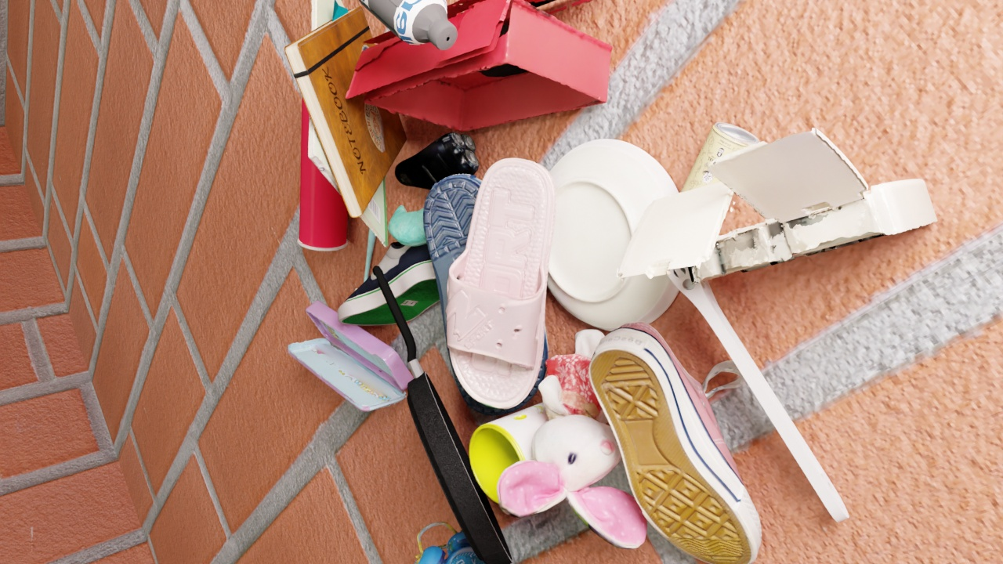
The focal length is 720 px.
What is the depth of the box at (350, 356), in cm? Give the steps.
Edges: (306, 308), (412, 378)
Actual size parallel to the image plane: about 17.8 cm
Apparent size = sqrt((412 - 306)^2 + (378 - 308)^2) = 127 px
Depth = focal length * actual size / apparent size = 720 * 17.8 / 127 = 100.9 cm
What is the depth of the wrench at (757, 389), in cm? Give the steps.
Edges: (680, 270), (847, 516)
Actual size parallel to the image plane: about 23.2 cm
Apparent size = sqrt((847 - 680)^2 + (516 - 270)^2) = 297 px
Depth = focal length * actual size / apparent size = 720 * 23.2 / 297 = 56.2 cm
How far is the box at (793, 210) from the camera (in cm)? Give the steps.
Edges: (621, 263), (926, 186)
Actual size parallel to the image plane: about 20.0 cm
Apparent size = sqrt((926 - 621)^2 + (263 - 186)^2) = 315 px
Depth = focal length * actual size / apparent size = 720 * 20.0 / 315 = 45.7 cm
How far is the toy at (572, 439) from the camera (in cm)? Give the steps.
Edges: (584, 330), (632, 548)
Actual size parallel to the image plane: about 20.7 cm
Apparent size = sqrt((632 - 584)^2 + (548 - 330)^2) = 223 px
Depth = focal length * actual size / apparent size = 720 * 20.7 / 223 = 66.8 cm
